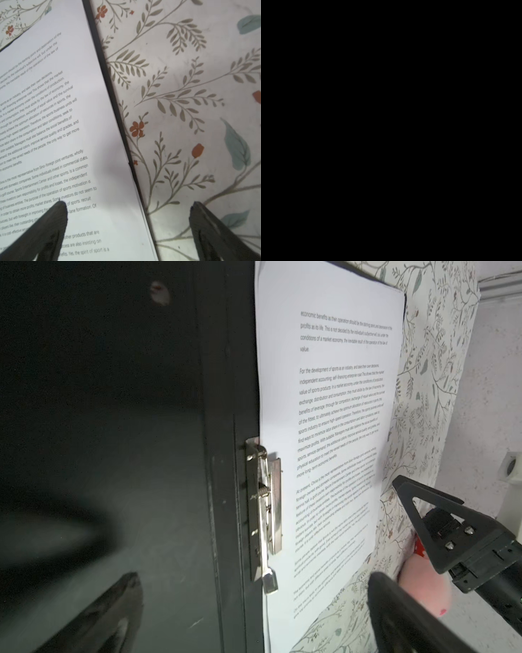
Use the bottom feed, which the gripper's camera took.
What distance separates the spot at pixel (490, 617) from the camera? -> 552 mm.
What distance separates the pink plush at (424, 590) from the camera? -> 450 mm.
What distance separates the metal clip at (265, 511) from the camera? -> 164 mm.
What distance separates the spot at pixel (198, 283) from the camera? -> 101 mm.
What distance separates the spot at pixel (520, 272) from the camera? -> 478 mm.
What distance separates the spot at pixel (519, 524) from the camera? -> 230 mm.
